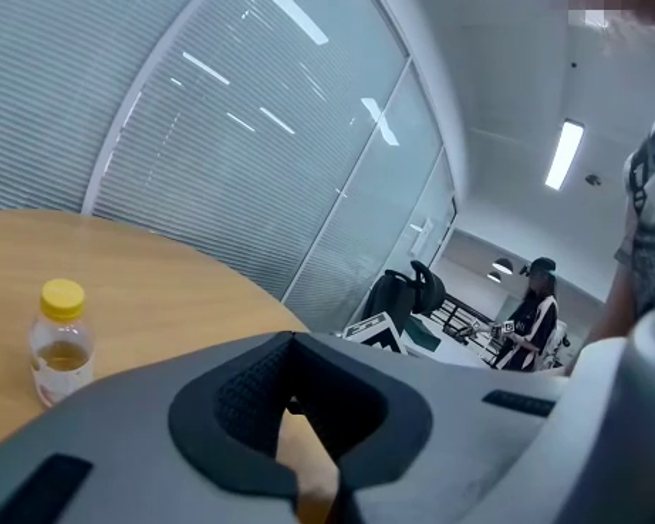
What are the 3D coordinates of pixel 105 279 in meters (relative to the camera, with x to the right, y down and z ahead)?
(-0.478, 0.058, 0.328)

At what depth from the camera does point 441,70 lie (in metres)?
1.396

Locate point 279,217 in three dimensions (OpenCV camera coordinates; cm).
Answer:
(-24.3, -22.1, 104.6)

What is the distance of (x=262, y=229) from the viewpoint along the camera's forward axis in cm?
101.1

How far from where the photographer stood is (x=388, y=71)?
1.026 m

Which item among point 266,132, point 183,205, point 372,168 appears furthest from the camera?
point 372,168

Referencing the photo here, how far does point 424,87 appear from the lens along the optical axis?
131.2cm

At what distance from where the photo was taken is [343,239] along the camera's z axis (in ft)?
4.892

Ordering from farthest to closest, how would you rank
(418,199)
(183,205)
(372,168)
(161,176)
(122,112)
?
(418,199)
(372,168)
(183,205)
(161,176)
(122,112)

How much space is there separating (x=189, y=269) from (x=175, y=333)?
0.984 feet

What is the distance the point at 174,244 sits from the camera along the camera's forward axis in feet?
2.174

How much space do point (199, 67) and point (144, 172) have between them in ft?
1.405

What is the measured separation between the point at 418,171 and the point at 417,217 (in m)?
0.567

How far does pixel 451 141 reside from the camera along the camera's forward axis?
2.035 metres

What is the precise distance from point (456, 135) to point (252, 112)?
8.103 feet

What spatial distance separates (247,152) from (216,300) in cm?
60.5

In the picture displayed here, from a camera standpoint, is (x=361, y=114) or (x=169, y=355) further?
(x=361, y=114)

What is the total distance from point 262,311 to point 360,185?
1041 millimetres

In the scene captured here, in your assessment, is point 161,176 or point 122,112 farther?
point 161,176

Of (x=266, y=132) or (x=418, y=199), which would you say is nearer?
(x=266, y=132)

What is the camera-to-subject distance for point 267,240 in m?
1.074

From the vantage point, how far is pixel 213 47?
0.454 meters

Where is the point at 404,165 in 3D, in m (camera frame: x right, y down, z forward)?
(0.636, -0.755, 1.594)
